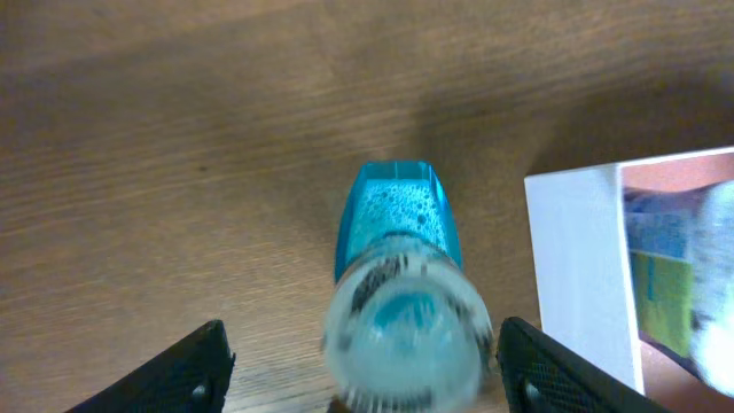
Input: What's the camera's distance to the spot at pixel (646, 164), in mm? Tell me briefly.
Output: The camera sees the spot at pixel (646, 164) at a depth of 147 mm.
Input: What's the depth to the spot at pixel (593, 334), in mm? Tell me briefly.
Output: From where the picture was taken, the spot at pixel (593, 334) is about 173 mm away.
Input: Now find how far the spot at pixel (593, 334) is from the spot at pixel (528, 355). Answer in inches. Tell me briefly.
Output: Straight-line distance, the spot at pixel (528, 355) to the spot at pixel (593, 334): 4.7 in.
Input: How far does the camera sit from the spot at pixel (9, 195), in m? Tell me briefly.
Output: The spot at pixel (9, 195) sits 0.255 m from the camera.
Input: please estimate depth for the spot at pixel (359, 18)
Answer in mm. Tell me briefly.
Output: Measured from the camera, the spot at pixel (359, 18) is 242 mm away.
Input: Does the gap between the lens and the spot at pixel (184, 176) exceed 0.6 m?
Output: no
